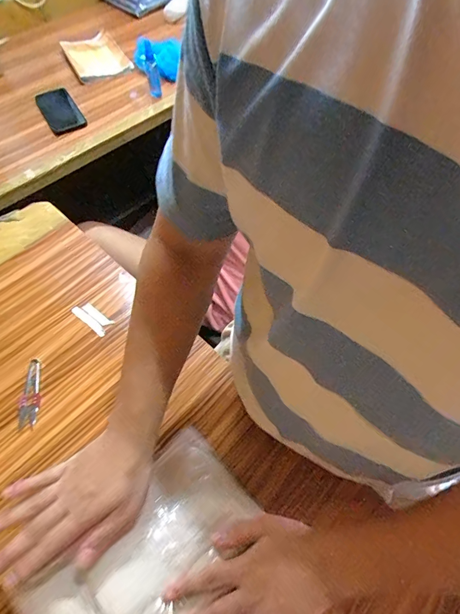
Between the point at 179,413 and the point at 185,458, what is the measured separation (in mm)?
63

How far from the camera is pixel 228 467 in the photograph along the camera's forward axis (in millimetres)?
477

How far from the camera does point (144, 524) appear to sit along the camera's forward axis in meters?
0.420

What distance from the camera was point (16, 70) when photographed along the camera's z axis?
973 mm

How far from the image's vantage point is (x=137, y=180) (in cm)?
99.0

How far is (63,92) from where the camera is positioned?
0.930 metres

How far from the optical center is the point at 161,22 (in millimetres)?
1118

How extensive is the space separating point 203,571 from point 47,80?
3.741 ft

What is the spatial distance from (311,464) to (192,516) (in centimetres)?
16.5

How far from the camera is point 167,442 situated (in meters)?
0.488

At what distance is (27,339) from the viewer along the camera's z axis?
0.575 m

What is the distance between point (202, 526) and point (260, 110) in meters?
0.426

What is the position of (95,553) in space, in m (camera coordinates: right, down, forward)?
(-0.138, 0.253, 0.377)

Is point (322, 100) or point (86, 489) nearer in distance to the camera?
point (322, 100)

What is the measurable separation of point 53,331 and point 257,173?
0.475 metres

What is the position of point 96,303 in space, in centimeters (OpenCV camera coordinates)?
(-22.3, -0.5, 61.1)

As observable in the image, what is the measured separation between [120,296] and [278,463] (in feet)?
1.181

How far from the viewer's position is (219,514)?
431 millimetres

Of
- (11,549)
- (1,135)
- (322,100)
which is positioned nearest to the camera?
(322,100)

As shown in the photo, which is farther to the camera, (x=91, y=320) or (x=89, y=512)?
(x=91, y=320)

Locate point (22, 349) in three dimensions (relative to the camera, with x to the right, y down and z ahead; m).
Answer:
(-0.318, 0.065, 0.564)

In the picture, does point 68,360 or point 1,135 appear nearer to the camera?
point 68,360

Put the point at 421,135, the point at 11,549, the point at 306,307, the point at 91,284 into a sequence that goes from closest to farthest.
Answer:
the point at 421,135, the point at 306,307, the point at 11,549, the point at 91,284
